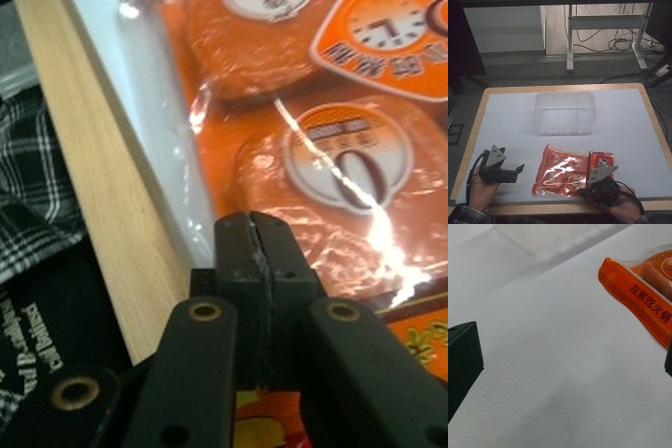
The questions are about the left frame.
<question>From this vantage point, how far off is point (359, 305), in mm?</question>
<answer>73</answer>
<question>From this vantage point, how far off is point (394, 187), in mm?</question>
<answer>135</answer>
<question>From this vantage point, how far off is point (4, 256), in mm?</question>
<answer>182</answer>
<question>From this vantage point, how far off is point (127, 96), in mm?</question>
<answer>184</answer>
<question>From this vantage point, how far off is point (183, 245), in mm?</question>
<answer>157</answer>
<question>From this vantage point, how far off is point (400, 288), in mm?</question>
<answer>115</answer>
